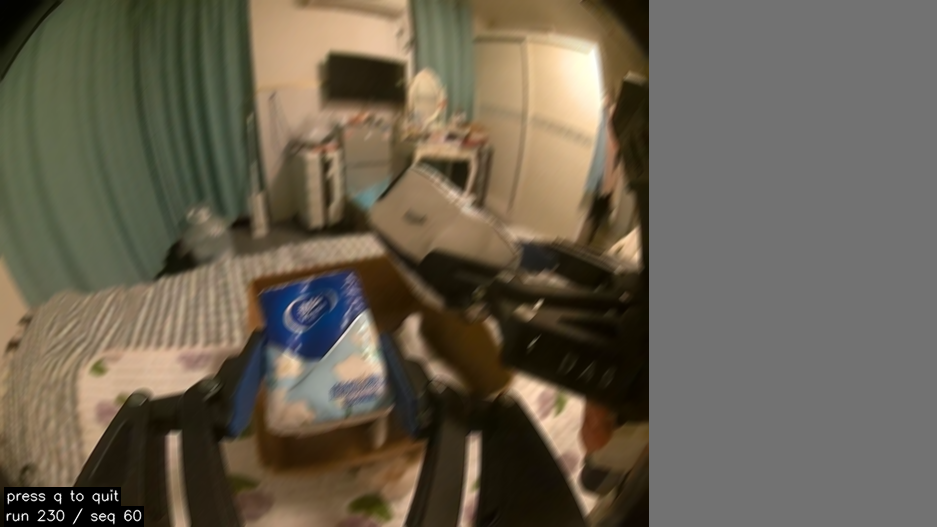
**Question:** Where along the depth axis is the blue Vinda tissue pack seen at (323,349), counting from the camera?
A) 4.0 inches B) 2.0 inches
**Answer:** A)

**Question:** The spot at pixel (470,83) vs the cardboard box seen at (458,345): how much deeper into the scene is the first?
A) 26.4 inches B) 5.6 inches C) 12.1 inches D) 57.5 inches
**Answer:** D)

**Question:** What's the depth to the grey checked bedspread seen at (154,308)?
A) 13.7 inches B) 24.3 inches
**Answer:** A)

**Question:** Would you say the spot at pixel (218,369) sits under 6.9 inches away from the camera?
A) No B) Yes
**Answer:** A)

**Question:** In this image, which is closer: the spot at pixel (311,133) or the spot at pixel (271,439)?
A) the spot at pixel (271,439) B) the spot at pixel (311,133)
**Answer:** A)

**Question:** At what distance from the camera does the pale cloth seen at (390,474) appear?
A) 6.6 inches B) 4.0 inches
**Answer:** A)

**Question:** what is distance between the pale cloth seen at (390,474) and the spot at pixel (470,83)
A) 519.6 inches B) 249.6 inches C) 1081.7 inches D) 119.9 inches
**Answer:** D)

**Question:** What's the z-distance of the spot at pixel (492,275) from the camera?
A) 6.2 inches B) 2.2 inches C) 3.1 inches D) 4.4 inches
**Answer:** C)

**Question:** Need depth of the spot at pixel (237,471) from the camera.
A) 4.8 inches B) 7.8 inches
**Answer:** B)

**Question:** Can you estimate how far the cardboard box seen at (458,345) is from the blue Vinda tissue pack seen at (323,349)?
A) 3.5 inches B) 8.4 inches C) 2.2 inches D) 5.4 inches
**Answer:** B)

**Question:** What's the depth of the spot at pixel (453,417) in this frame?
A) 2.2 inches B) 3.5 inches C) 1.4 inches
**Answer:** A)

